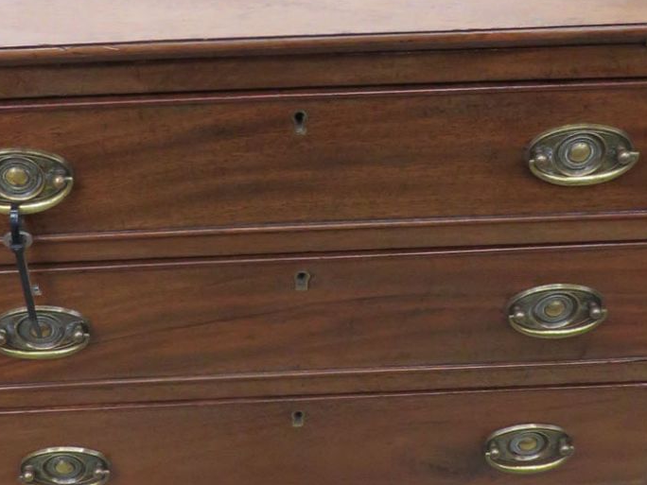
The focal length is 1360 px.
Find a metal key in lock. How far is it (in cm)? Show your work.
Pixel: (34, 318)
Opposite edges: (10, 207), (48, 357)
Apparent span = √((48 - 10)² + (357 - 207)²) = 155 px
Real span ≈ 12.5 cm
Distance = focal length · real span / apparent span = 1360 · 12.5 / 155 = 109.7 cm
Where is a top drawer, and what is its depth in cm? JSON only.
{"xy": [308, 158], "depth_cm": 101.5}
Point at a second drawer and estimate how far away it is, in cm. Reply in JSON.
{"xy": [306, 312], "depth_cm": 110.8}
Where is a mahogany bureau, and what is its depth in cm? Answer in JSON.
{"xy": [281, 48], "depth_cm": 94.9}
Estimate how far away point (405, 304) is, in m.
1.106
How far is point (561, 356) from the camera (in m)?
1.142
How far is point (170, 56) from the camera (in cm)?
94.9
